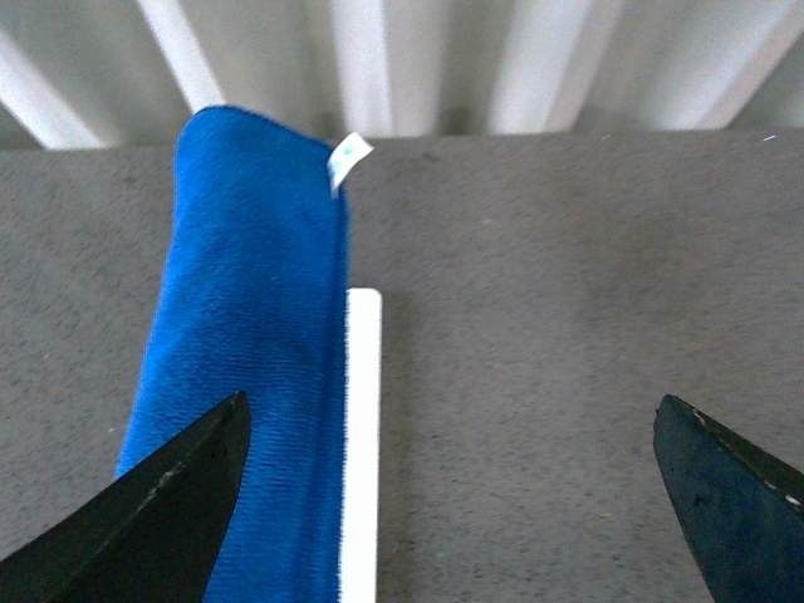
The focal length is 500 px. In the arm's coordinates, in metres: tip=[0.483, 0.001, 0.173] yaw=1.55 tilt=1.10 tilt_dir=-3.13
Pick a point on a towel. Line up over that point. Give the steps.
Towel: pixel (253, 327)
Going straight down, the gripper lands at: (426, 561)
Offset right in the image: about -0.082 m
Offset up in the image: about 0.079 m
Image right, in the arm's axes = (cos(yaw), sin(yaw)) = (cos(1.55), sin(1.55)) = (0.021, 1.000)
Image up, in the arm's axes = (-sin(yaw), cos(yaw)) = (-1.000, 0.021)
Move = offset right * image right + offset up * image up = -0.082 * (0.021, 1.000) + 0.079 * (-1.000, 0.021) = (-0.081, -0.080) m
New position = tip + move = (0.483, 0.001) + (-0.081, -0.080) = (0.402, -0.079) m
Length of the move = sqrt((-0.081)^2 + (-0.080)^2) = 0.114 m
Lined up before moving (within 0.02 m)? 0.114 >= 0.02, so no
